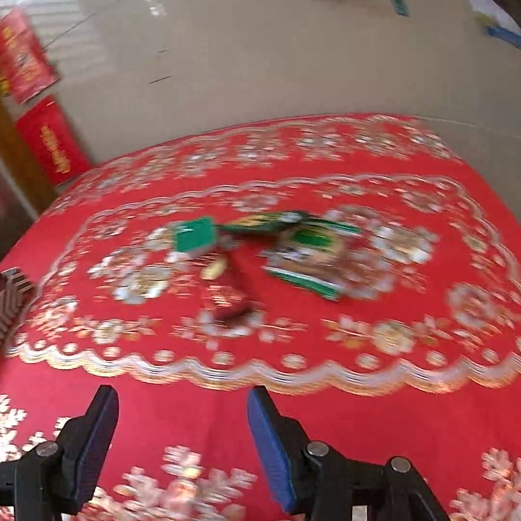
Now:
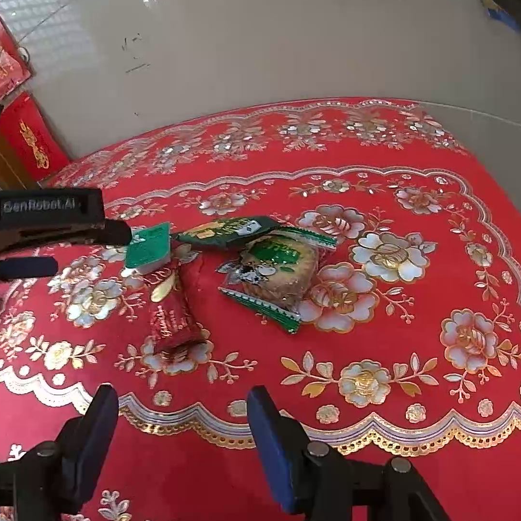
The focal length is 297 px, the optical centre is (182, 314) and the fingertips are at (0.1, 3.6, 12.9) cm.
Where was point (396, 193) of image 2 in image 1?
[404, 196]
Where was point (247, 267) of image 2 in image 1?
[290, 249]
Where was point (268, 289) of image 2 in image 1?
[309, 266]
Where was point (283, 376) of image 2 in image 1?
[327, 333]
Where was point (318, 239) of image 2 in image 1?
[345, 228]
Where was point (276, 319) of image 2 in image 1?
[317, 290]
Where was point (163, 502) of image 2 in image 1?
[231, 449]
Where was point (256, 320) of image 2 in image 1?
[299, 292]
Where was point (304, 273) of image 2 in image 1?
[337, 253]
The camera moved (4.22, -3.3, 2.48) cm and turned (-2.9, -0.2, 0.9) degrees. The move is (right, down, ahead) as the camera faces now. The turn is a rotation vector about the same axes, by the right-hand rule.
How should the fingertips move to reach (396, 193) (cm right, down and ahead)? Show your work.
In image 1: (404, 196)
Lens distortion: too large to triangulate
Depth ≈ 20.8 cm
Right of the camera ≈ 20.2 cm
Down from the camera ≈ -11.4 cm
From the fingertips = (right, down, depth) − fingertips = (20.2, -11.4, 20.8) − (0.1, 3.6, 12.9) = (20.1, -15.0, 7.9) cm
If I closed now, would that point be between the fingertips? no
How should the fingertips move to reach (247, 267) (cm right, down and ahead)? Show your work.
In image 1: (290, 249)
Lens distortion: too large to triangulate
Depth ≈ 19.3 cm
Right of the camera ≈ 4.4 cm
Down from the camera ≈ -3.1 cm
From the fingertips = (right, down, depth) − fingertips = (4.4, -3.1, 19.3) − (0.1, 3.6, 12.9) = (4.3, -6.7, 6.4) cm
If I closed now, would that point be between the fingertips? no
